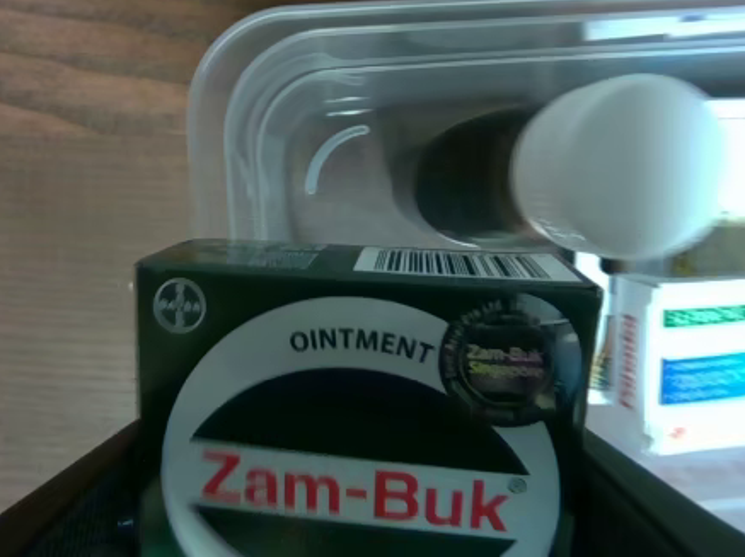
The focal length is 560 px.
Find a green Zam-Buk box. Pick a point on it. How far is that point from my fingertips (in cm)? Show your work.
Where the fingertips would meet: pixel (334, 447), depth ≈ 9.5 cm
Green Zam-Buk box: pixel (363, 375), depth ≈ 7.2 cm
Forward = object depth - fingertip depth = 7.2 - 9.5 = -2.3 cm
Right of the fingertips ≈ 0.4 cm
Down from the fingertips ≈ -1.8 cm
Distance = √(forward² + right² + down²) = √((-2.3)² + 0.4² + (-1.8)²) = 2.9 cm
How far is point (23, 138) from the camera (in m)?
0.192
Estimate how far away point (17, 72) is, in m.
0.188
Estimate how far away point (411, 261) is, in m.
0.078
